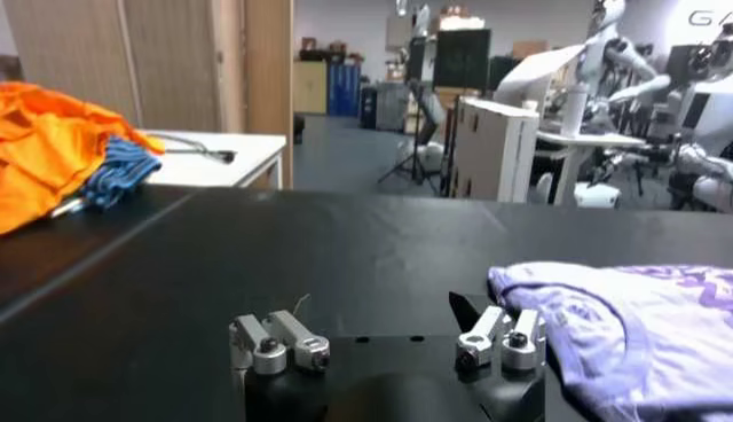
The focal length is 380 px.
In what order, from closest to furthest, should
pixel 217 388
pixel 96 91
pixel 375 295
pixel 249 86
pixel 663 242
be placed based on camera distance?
pixel 217 388 → pixel 375 295 → pixel 663 242 → pixel 96 91 → pixel 249 86

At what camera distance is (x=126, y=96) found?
193.3 cm

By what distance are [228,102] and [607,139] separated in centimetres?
172.3

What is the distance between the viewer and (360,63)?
267.27 inches

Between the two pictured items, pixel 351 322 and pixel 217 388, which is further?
pixel 351 322

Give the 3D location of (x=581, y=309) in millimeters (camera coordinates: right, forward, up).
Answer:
(188, 326, -85)

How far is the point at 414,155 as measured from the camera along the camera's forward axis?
140.07 inches

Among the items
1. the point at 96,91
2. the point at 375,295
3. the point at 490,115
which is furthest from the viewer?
the point at 96,91

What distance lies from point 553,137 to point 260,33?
1.615 metres

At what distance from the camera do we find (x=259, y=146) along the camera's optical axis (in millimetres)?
1103

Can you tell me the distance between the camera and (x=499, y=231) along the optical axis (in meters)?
0.566

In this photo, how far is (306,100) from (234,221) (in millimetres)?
7030

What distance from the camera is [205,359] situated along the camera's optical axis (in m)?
0.299

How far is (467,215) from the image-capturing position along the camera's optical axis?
0.619 metres

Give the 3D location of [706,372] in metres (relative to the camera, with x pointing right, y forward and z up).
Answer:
(0.240, 0.264, -0.113)

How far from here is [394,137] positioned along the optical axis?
18.786 ft

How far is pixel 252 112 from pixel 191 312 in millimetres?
2117

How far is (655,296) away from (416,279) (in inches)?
8.87

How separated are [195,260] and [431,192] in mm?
3006

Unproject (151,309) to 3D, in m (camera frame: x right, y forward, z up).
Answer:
(-0.206, 0.357, -0.093)

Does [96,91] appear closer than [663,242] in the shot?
No

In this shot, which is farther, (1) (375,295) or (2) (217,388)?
(1) (375,295)

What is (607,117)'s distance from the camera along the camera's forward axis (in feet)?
8.071
